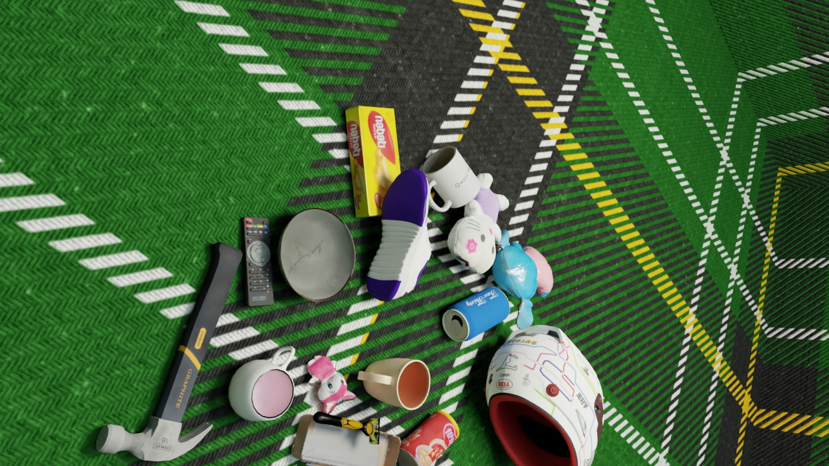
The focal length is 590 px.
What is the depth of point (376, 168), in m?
1.080
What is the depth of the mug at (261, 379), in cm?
89.9
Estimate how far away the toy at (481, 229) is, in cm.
126.0
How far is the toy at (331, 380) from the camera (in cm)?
100.1
